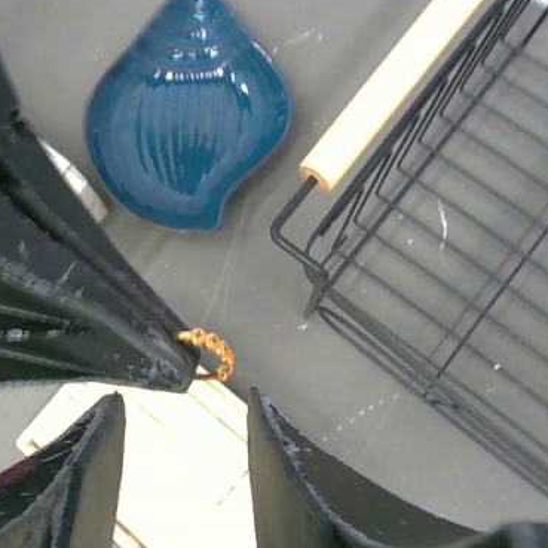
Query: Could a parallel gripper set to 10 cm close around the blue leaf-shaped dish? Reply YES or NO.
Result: NO
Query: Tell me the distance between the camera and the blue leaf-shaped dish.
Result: 47.2 cm
